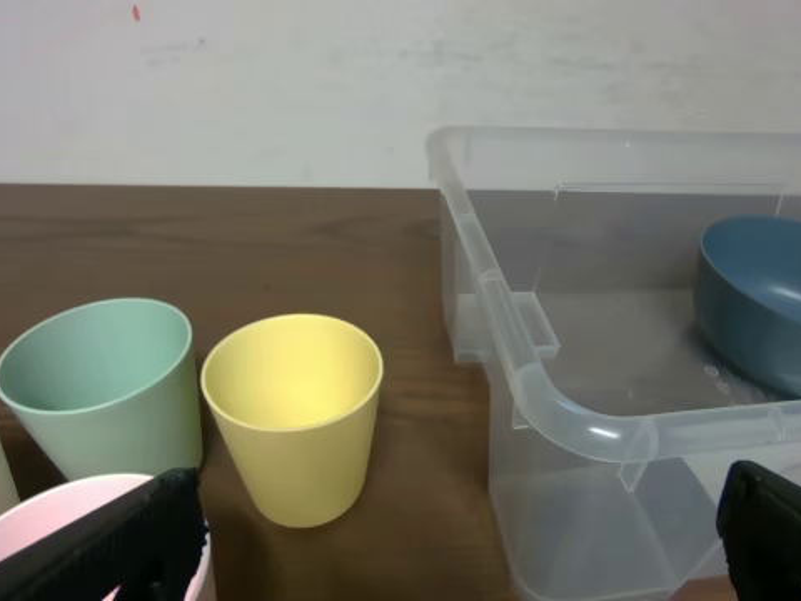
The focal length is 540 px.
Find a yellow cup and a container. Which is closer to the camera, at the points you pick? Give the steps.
Yellow cup: at (292, 369), depth ≈ 27.3 cm
Container: at (578, 209), depth ≈ 40.1 cm
Depths: 27.3 < 40.1
Closer: yellow cup
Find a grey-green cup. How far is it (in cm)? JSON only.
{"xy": [97, 386], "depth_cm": 27.1}
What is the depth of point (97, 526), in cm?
7.1
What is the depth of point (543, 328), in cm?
39.6
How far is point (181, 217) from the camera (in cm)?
51.6
